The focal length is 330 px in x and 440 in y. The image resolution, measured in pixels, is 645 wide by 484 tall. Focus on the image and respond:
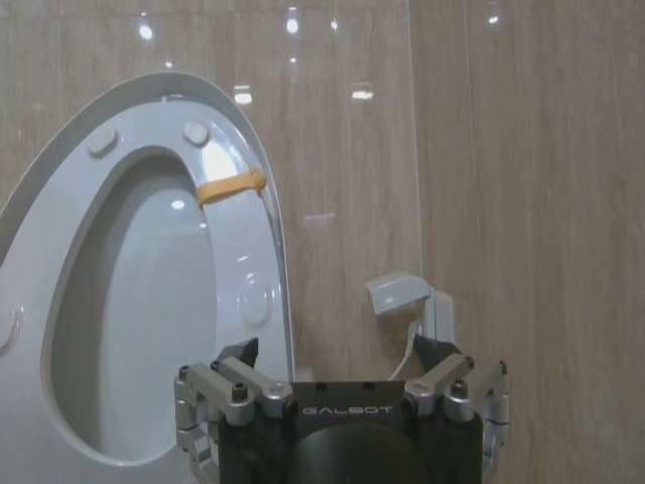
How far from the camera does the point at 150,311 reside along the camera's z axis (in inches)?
17.29

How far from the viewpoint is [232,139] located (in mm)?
454

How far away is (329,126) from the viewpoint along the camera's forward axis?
0.58 m

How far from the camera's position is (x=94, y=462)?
0.34m

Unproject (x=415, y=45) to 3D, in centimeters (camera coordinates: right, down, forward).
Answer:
(15.8, -27.5, 58.8)

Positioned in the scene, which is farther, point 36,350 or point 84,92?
point 84,92

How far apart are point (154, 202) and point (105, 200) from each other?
62mm

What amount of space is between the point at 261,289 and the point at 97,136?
30.8 cm

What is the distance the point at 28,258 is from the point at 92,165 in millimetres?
113

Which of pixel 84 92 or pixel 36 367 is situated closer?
pixel 36 367

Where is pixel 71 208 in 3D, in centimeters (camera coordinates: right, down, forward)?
(-33.4, -4.2, 42.3)

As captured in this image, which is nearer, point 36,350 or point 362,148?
point 36,350

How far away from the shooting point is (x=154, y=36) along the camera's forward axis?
0.58m

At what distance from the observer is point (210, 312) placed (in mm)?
442

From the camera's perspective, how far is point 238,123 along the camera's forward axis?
468mm

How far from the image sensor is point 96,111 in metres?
0.47

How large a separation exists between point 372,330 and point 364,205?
159mm

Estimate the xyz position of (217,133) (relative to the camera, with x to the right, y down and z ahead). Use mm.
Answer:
(-153, -121, 454)

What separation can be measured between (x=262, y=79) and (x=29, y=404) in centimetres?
46.7

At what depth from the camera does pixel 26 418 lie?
353mm

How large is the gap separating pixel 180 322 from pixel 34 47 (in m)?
0.47
